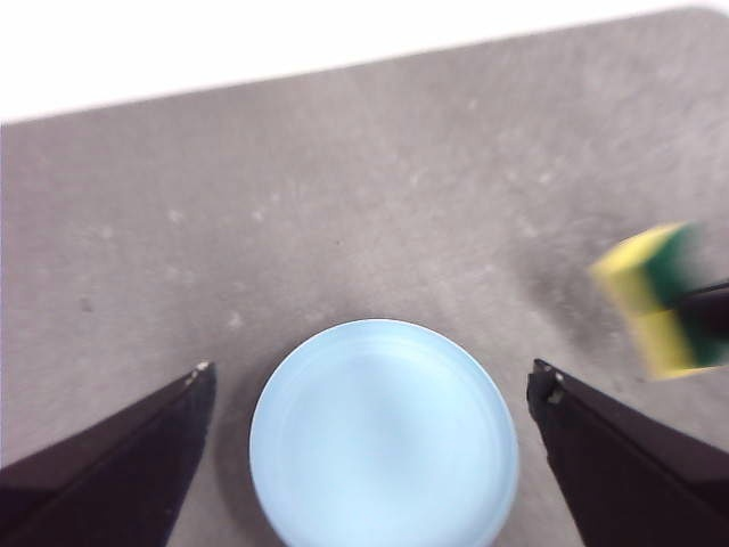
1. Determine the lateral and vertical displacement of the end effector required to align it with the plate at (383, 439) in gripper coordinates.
Shift 0.7 centimetres right and 19.6 centimetres down.
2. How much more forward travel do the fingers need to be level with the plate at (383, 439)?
The plate at (383, 439): 23.4 centimetres.
